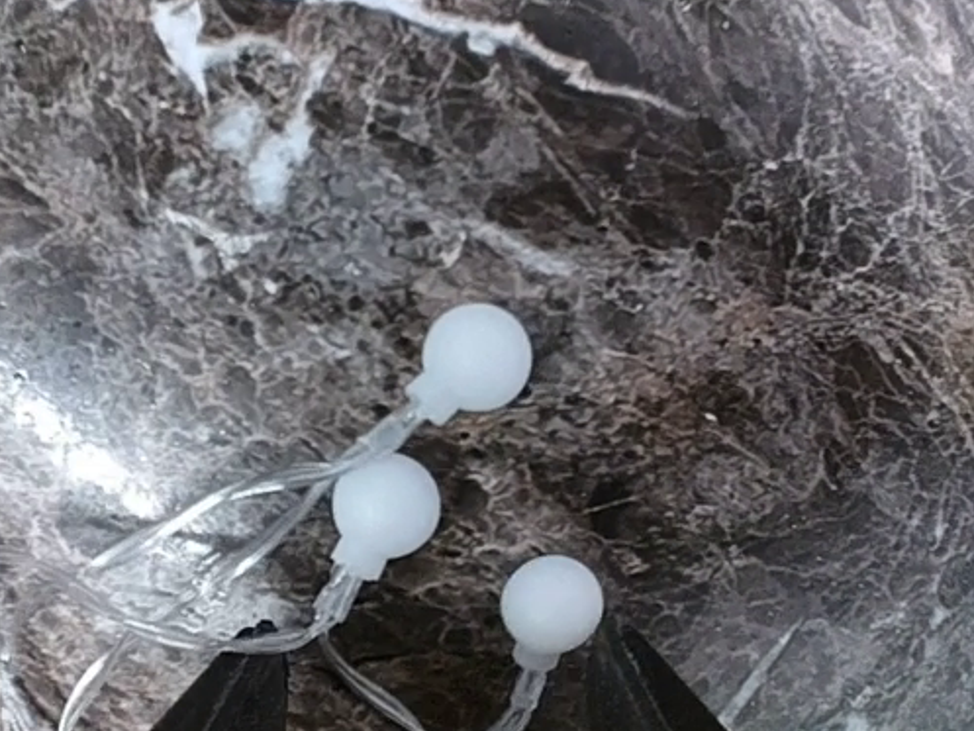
To center on the bulb at pixel <551, 602>, the arm must translate right.
The approach depth from the fingertips to the bulb at pixel <551, 602> is about 1 centimetre.
